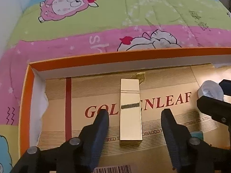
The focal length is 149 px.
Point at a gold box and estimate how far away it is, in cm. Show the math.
Location: (130, 111)
Opposite edges: (119, 111), (141, 111)
Size in the image = 141 − 119 = 22 px
True size ≈ 1.8 cm
Distance = focal length × true size / size in the image = 149 × 1.8 / 22 = 12.2 cm
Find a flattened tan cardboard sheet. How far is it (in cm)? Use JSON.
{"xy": [162, 99], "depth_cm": 15.2}
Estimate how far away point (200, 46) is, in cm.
21.1
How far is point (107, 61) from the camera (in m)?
0.15
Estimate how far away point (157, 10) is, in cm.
24.9
